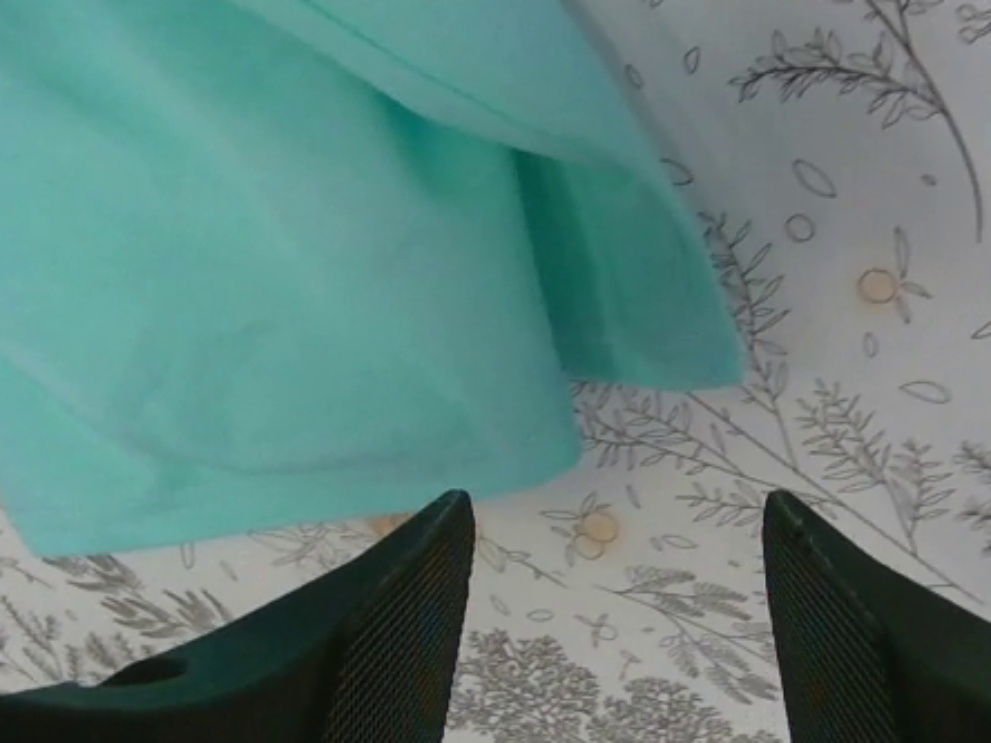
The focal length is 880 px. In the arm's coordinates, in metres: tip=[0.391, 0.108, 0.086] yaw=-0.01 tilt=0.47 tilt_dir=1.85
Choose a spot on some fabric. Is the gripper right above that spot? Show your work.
Fabric: at (289, 197)
Where the gripper would land: (655, 376)
Gap right in the image ≈ -0.076 m
Gap up in the image ≈ 0.042 m
Image right, in the arm's axes = (cos(yaw), sin(yaw)) = (cos(-0.01), sin(-0.01)) = (1.000, -0.010)
Image up, in the arm's axes = (-sin(yaw), cos(yaw)) = (0.010, 1.000)
Move = gap right × image right + gap up × image up = -0.076 × (1.000, -0.010) + 0.042 × (0.010, 1.000) = (-0.076, 0.043) m
Target = tip + move = (0.391, 0.108) + (-0.076, 0.043) = (0.315, 0.151) m
Distance to move = √((-0.076)² + 0.043²) = 0.087 m
Lined up (within 0.02 m)? 0.087 ≥ 0.02, so no
